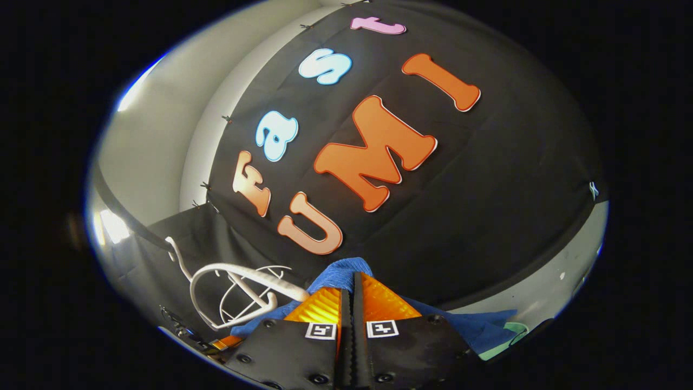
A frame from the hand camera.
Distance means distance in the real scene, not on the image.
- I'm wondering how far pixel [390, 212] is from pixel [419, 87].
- approximately 54.0 centimetres
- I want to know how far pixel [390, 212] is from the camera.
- approximately 61.3 centimetres
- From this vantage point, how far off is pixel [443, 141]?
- approximately 49.3 centimetres
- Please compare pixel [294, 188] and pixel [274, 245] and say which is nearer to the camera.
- pixel [294, 188]
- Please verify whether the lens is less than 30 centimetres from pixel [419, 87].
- no
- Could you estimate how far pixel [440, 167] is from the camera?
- approximately 52.2 centimetres
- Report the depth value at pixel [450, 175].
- approximately 52.6 centimetres
